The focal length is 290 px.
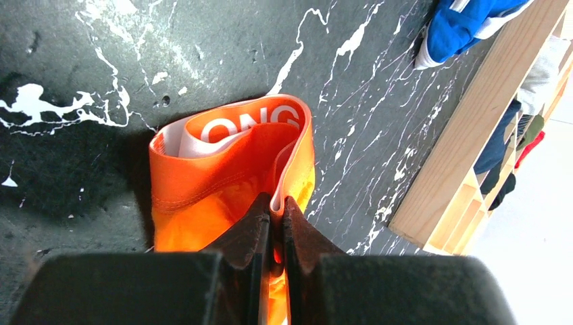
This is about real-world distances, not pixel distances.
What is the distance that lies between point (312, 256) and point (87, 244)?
4.36 inches

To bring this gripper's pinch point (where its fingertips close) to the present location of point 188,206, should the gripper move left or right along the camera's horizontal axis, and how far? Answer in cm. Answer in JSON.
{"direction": "left", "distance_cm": 4.1}

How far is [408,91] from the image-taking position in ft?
0.88

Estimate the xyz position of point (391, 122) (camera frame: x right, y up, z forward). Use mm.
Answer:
(103, 39, 272)

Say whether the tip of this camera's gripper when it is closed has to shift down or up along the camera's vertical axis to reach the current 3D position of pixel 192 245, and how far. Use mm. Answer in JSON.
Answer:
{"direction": "down", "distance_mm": 22}

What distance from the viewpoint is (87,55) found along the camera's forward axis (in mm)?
102

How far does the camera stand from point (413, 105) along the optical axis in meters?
0.29

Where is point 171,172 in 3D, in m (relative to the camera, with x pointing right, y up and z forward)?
(-0.047, -0.003, 0.126)

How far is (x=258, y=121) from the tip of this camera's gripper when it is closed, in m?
0.04

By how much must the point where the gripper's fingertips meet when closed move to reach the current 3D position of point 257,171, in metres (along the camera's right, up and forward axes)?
(-0.010, 0.014, 0.004)

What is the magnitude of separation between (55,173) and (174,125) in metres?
0.05

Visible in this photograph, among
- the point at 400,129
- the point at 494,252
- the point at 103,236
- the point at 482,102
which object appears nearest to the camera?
the point at 103,236

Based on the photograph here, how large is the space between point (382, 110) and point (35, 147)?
232 millimetres

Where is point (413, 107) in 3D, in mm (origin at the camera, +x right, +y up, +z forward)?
(133, 57, 291)

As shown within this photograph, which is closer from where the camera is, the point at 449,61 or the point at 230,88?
the point at 230,88

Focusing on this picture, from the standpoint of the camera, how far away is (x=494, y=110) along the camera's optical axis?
1.127ft

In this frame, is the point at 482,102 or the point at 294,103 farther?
the point at 482,102

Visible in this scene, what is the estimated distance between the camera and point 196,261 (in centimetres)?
3.3

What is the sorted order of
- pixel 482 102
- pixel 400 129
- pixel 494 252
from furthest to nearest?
1. pixel 494 252
2. pixel 482 102
3. pixel 400 129

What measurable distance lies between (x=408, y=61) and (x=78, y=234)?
0.853ft

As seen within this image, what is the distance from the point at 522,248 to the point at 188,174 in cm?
85.5

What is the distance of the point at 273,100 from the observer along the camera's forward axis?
0.15 meters

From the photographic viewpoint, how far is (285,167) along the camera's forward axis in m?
0.13

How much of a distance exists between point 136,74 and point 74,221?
6.7cm

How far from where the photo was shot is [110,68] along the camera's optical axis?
10.8 cm

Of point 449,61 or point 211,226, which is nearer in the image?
point 211,226

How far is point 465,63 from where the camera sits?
13.18 inches
